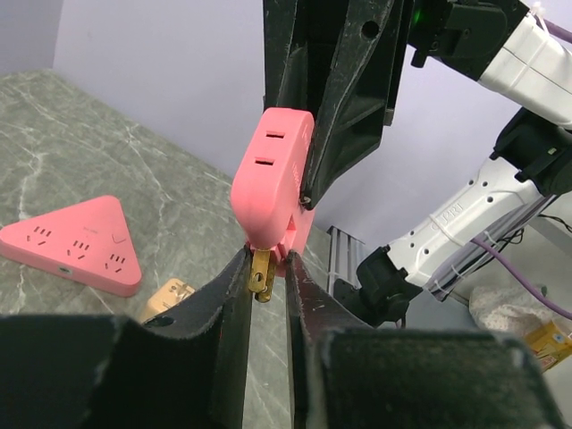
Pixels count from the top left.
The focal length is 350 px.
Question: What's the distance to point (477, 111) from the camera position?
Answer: That's 667 millimetres.

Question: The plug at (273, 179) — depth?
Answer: Around 116 millimetres.

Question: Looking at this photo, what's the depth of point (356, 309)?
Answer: Around 545 millimetres.

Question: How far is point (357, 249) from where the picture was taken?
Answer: Depth: 813 millimetres.

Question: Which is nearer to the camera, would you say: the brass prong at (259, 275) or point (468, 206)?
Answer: The brass prong at (259, 275) is closest.

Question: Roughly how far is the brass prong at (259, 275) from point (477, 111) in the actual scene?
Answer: 696 millimetres

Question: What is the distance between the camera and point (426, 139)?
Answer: Depth: 708 millimetres.

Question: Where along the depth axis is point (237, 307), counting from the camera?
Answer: Somewhere near 90 millimetres.

